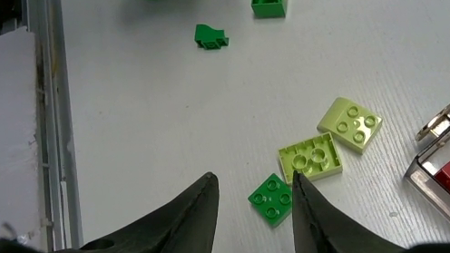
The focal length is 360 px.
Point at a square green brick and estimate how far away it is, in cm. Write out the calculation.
Pixel: (355, 125)
Endpoints: (327, 110), (373, 137)
Span in the image = √((373 - 327)² + (137 - 110)²) = 53 px
Physical span ≈ 4.6 cm
Distance from the camera = focal length × physical span / span in the image = 360 × 4.6 / 53 = 31.2 cm
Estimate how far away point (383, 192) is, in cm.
29.5
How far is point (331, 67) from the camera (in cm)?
33.7
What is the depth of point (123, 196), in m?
0.350
